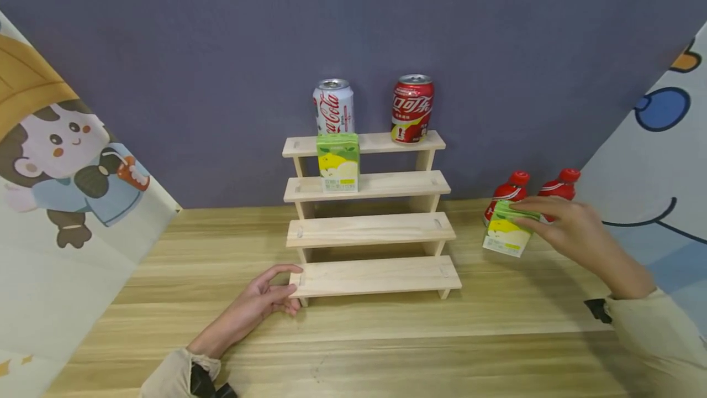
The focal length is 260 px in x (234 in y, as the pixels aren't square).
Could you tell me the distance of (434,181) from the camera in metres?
0.473

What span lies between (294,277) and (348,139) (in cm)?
28.0

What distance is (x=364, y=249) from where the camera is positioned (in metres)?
0.562

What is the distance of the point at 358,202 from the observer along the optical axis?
64.4 centimetres

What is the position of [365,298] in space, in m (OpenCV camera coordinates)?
(0.027, 0.200, 0.466)

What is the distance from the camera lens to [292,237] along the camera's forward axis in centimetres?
45.1

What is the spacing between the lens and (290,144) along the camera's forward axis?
0.483 m

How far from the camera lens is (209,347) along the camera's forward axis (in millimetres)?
366

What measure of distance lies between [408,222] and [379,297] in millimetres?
159

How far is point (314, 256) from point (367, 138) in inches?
11.55

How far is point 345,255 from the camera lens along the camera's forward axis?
55.3 centimetres

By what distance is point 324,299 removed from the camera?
46.8cm

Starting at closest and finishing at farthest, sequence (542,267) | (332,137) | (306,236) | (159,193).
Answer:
(332,137) < (306,236) < (542,267) < (159,193)

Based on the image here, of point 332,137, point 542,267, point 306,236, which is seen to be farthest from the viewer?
point 542,267

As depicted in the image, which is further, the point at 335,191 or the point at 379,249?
the point at 379,249

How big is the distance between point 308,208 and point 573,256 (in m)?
0.517

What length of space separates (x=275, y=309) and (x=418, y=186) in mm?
349

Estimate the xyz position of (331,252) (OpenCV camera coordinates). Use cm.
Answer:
(-4.2, 12.7, 55.3)

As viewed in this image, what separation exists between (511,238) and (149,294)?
67.5 cm

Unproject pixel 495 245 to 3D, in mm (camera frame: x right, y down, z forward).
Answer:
(268, 96, 477)

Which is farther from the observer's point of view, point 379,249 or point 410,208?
point 410,208

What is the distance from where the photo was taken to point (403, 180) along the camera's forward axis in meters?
0.474

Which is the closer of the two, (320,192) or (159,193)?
(320,192)
